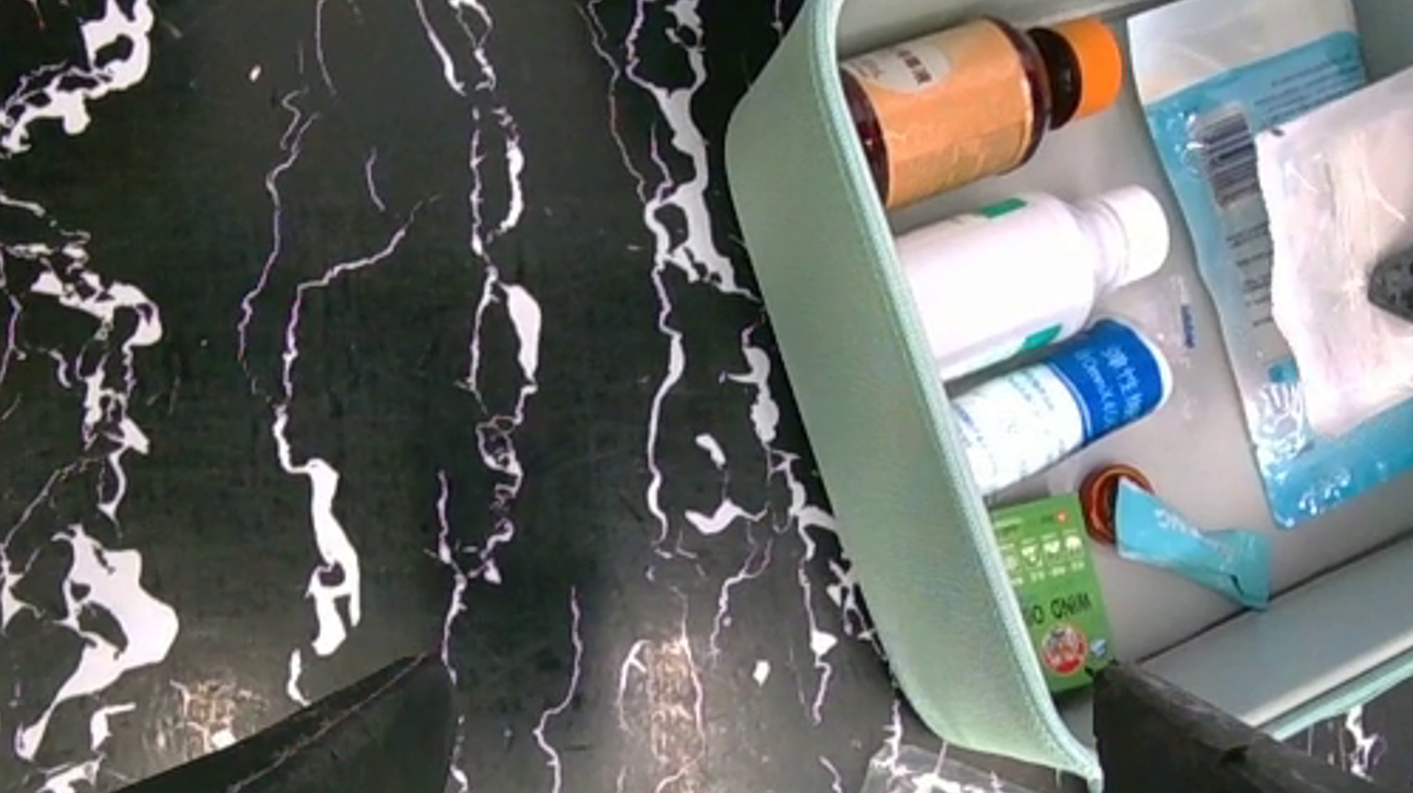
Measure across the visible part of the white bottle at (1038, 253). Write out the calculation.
Actual size: about 4.3 cm
Opposite edges: (1018, 195), (1067, 337)
Size in pixels = sqrt((1067 - 1018)^2 + (337 - 195)^2) = 150 px
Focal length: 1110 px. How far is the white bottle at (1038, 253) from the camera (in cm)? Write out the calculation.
Depth = focal length * actual size / size in pixels = 1110 * 4.3 / 150 = 31.8 cm
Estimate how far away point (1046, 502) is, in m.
0.335
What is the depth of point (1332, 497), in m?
0.380
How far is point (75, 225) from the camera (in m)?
0.282
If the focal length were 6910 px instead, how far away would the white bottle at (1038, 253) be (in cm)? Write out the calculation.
Depth = focal length * actual size / size in pixels = 6910 * 4.3 / 150 = 198.1 cm
